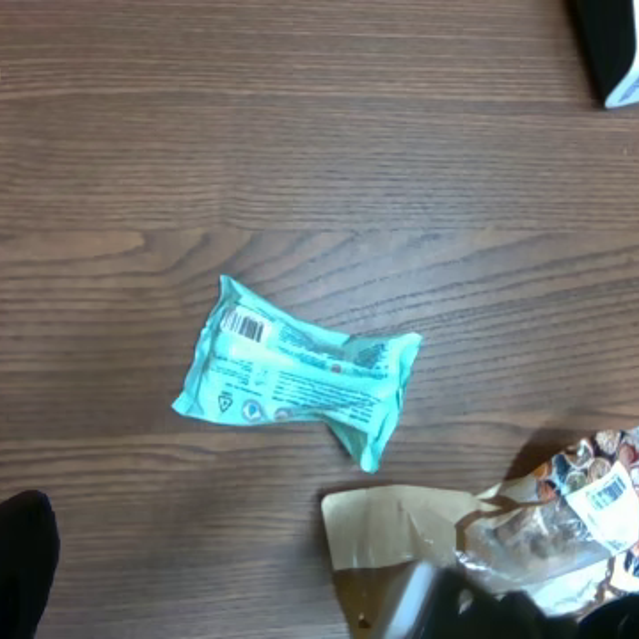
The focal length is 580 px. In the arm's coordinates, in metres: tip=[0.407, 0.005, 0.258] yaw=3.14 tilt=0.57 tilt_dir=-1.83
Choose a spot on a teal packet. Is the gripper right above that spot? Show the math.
Teal packet: at (281, 370)
Spot straight below the gripper: (283, 420)
Error right in the image: about -0.001 m
Error up in the image: about 0.028 m
Image right, in the arm's axes = (cos(yaw), sin(yaw)) = (cos(3.14), sin(3.14)) = (-1.000, 0.002)
Image up, in the arm's axes = (-sin(yaw), cos(yaw)) = (-0.002, -1.000)
Move = error right * image right + error up * image up = -0.001 * (-1.000, 0.002) + 0.028 * (-0.002, -1.000) = (0.001, -0.028) m
New position = tip + move = (0.407, 0.005) + (0.001, -0.028) = (0.408, -0.023) m
Length of the move = sqrt(0.001^2 + (-0.028)^2) = 0.028 m
Lined up (within 0.02 m)? 0.028 >= 0.02, so no
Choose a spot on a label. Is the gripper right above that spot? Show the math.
Label: at (604, 503)
Spot straight below the gripper: (283, 420)
Error right in the image: about 0.175 m
Error up in the image: about -0.044 m
Image right, in the arm's axes = (cos(yaw), sin(yaw)) = (cos(3.14), sin(3.14)) = (-1.000, 0.002)
Image up, in the arm's axes = (-sin(yaw), cos(yaw)) = (-0.002, -1.000)
Move = error right * image right + error up * image up = 0.175 * (-1.000, 0.002) + (-0.044) * (-0.002, -1.000) = (-0.175, 0.044) m
New position = tip + move = (0.407, 0.005) + (-0.175, 0.044) = (0.232, 0.049) m
Length of the move = sqrt((-0.175)^2 + 0.044^2) = 0.180 m
Lined up (within 0.02 m)? 0.180 >= 0.02, so no
